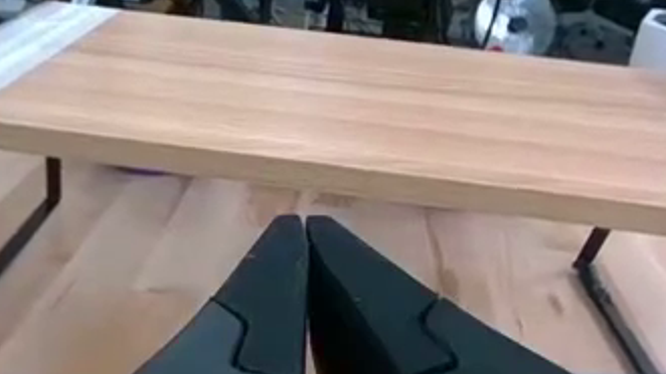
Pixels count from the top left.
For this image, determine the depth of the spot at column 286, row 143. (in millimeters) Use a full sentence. From the lens, the spot at column 286, row 143 is about 235mm away.
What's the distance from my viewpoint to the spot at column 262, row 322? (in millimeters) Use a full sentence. The spot at column 262, row 322 lies at roughly 70mm from the camera.
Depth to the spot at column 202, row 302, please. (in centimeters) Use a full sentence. From the lens, the spot at column 202, row 302 is about 38cm away.
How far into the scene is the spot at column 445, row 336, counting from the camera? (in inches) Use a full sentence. Seen from the camera, the spot at column 445, row 336 lies at a depth of 3in.
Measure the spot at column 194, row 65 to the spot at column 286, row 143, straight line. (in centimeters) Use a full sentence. distance from the spot at column 194, row 65 to the spot at column 286, row 143 is roughly 10cm
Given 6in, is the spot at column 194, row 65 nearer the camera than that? Nope.
